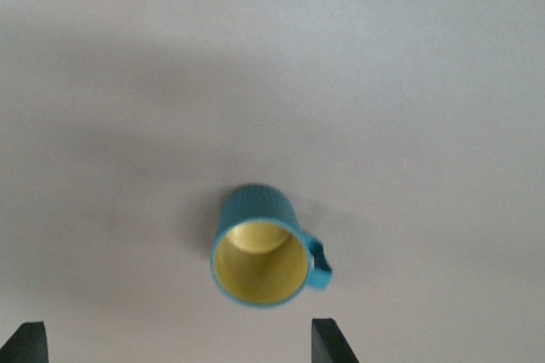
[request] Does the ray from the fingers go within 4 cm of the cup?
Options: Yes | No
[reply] No
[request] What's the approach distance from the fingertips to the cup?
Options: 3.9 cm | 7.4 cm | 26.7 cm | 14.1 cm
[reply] 26.7 cm
